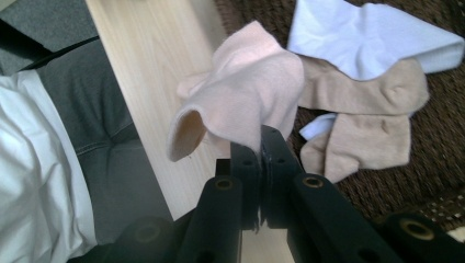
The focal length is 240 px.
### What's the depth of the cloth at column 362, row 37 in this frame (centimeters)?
It's about 27.0 centimeters away.

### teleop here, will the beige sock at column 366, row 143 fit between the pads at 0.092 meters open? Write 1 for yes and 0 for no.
1

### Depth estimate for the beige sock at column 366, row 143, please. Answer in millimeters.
Roughly 261 millimeters.

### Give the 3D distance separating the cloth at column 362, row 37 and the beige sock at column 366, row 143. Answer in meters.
About 0.120 meters, straight-line.

